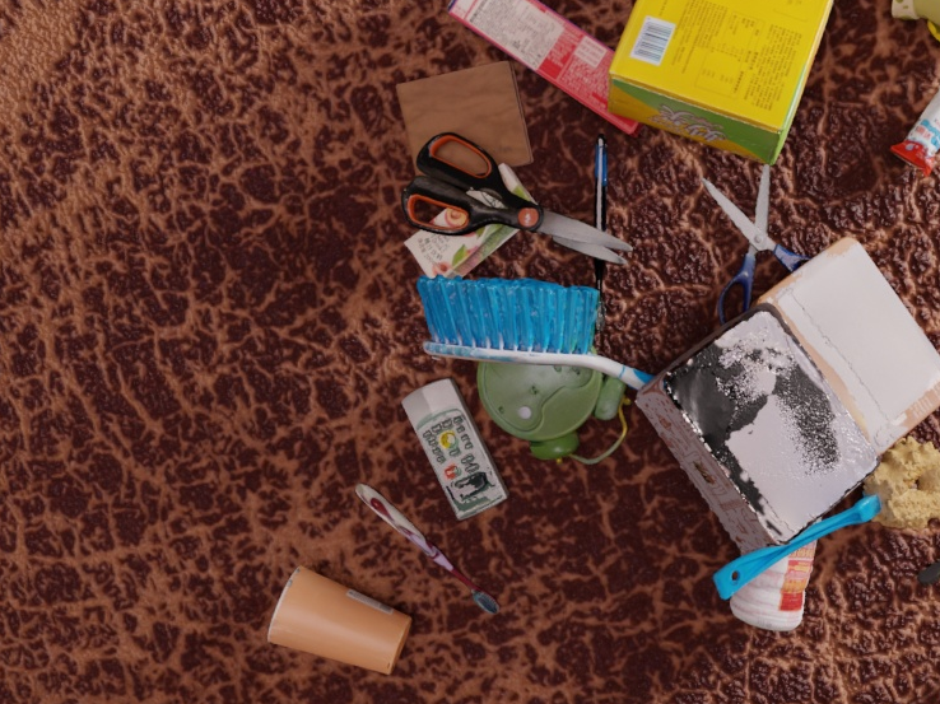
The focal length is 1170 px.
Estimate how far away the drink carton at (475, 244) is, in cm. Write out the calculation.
Opposite edges: (421, 269), (525, 187)
Real size across the view ≈ 12.6 cm
Size in pixels = √((525 − 421)² + (269 − 187)²) = 132 px
Distance = focal length × real size ÷ size in pixels = 1170 × 12.6 ÷ 132 = 111.7 cm
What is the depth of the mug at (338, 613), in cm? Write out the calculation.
Opposite edges: (278, 601), (402, 651)
Real size across the view ≈ 13.1 cm
Size in pixels = √((402 − 278)² + (651 − 601)²) = 134 px
Distance = focal length × real size ÷ size in pixels = 1170 × 13.1 ÷ 134 = 114.4 cm
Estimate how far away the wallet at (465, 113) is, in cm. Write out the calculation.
Opposite edges: (406, 135), (523, 112)
Real size across the view ≈ 11.4 cm
Size in pixels = √((523 − 406)² + (135 − 112)²) = 119 px
Distance = focal length × real size ÷ size in pixels = 1170 × 11.4 ÷ 119 = 112.1 cm
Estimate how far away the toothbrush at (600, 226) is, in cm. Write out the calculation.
Opposite edges: (601, 134), (598, 332)
Real size across the view ≈ 18.7 cm
Size in pixels = √((601 − 598)² + (332 − 134)²) = 198 px
Distance = focal length × real size ÷ size in pixels = 1170 × 18.7 ÷ 198 = 110.5 cm
